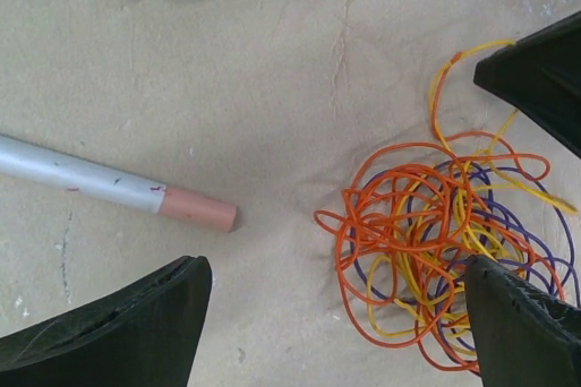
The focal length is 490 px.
Where in the image do you see the marker, and how far from the camera (in centimetres)? Answer "absent" if you can't see it.
=> (59,169), 18.7 cm
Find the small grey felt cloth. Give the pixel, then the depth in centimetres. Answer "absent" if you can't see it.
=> absent
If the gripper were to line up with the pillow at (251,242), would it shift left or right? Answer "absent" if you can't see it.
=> absent
